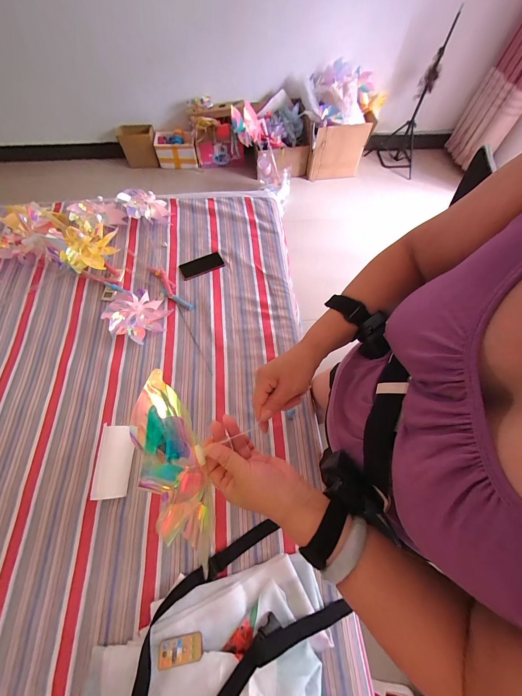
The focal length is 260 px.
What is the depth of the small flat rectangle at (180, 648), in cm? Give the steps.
Edge pixels: (158, 656), (202, 645)
Actual size across the line of sight ≈ 9.2 cm
Size in the image = sqrt((202 - 158)^2 + (656 - 645)^2) = 45 px
Distance from the camera = focal length * actual size / size in the image = 260 * 9.2 / 45 = 53.2 cm
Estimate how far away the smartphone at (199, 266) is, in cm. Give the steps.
Edge pixels: (180, 273), (222, 258)
Actual size across the line of sight ≈ 17.3 cm
Size in the image = sqrt((222 - 180)^2 + (273 - 258)^2) = 45 px
Distance from the camera = focal length * actual size / size in the image = 260 * 17.3 / 45 = 100.0 cm
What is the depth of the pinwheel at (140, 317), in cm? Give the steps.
Edge pixels: (107, 305), (163, 330)
Actual size across the line of sight ≈ 20.8 cm
Size in the image = sqrt((163 - 107)^2 + (330 - 305)^2) = 61 px
Distance from the camera = focal length * actual size / size in the image = 260 * 20.8 / 61 = 88.7 cm
